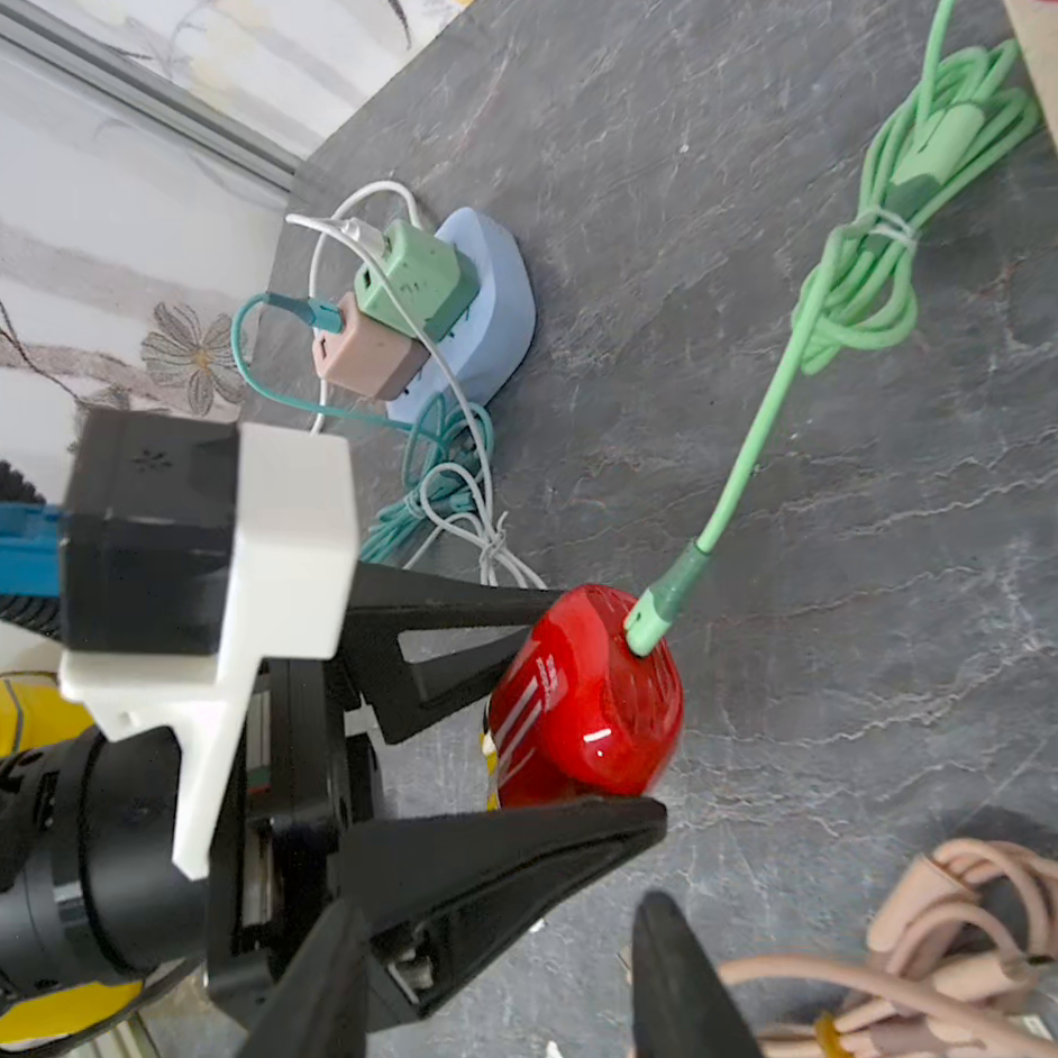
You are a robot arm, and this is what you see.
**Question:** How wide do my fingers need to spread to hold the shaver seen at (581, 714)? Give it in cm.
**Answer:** 4.8 cm

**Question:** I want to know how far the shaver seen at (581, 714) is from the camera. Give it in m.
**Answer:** 0.170 m

